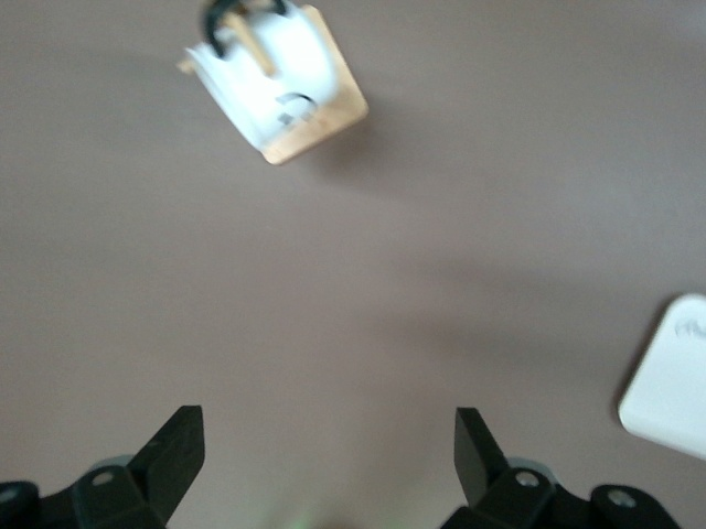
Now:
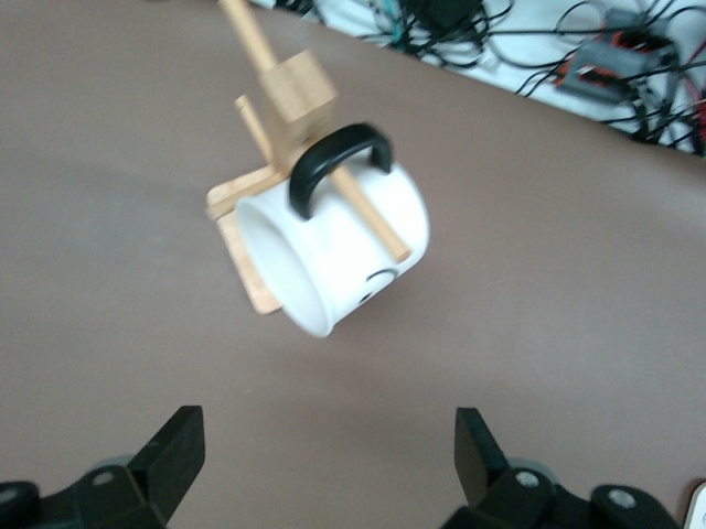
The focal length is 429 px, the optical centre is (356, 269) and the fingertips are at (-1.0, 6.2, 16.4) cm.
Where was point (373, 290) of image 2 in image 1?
[289, 112]
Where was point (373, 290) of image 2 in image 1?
[289, 111]
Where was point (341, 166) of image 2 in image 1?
[234, 13]
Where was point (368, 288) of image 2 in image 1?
[284, 109]
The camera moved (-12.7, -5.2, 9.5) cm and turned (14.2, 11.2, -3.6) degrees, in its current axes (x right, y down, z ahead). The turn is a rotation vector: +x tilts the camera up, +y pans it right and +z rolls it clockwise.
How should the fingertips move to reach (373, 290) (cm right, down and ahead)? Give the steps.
In image 1: (289, 112)
Lens distortion: small
Without the rotation = (289, 112) rotated by (-14.2, -11.2, 3.6) degrees = (212, 214)
Shift in x = 212 - 373 = -161 px
Pixels from centre = 212 - 356 = -144 px
Depth = (focal length * move right - pixels from centre * move ahead) / shift = (429 * (-12.7) - (-144) * 9.5) / (-161) = (-5448.3 - (-1368)) / (-161) = -4080.3 / (-161) = 25.3 cm
Right of the camera = (x - centre x) * depth / focal length = (373 - 356) * 25.3 / 429 = 1.0 cm
Down from the camera = (y - centre y) * depth / focal length = (290 - 269) * 25.3 / 429 = 1.2 cm
Offset = (right, down, depth) - fingertips = (1.0, 1.2, 25.3) - (-1.0, 6.2, 16.4) = (2.0, -5.0, 8.9) cm
Would closing now pinch that exact spot? no
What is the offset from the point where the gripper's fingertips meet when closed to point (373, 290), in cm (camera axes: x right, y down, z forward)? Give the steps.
In image 1: (289, 111)
Lens distortion: small
Without the rotation = (289, 111) rotated by (-14.2, -11.2, 3.6) degrees = (213, 213)
Shift in x = 213 - 373 = -160 px
Pixels from centre = 213 - 356 = -143 px
Depth = (focal length * move right - pixels from centre * move ahead) / shift = (429 * (-12.7) - (-143) * 9.5) / (-160) = (-5448.3 - (-1358.5)) / (-160) = -4089.8 / (-160) = 25.6 cm
Right of the camera = (x - centre x) * depth / focal length = (373 - 356) * 25.6 / 429 = 1.0 cm
Down from the camera = (y - centre y) * depth / focal length = (290 - 269) * 25.6 / 429 = 1.3 cm
Offset = (right, down, depth) - fingertips = (1.0, 1.3, 25.6) - (-1.0, 6.2, 16.4) = (2.0, -4.9, 9.2) cm
Would closing now pinch that exact spot? no
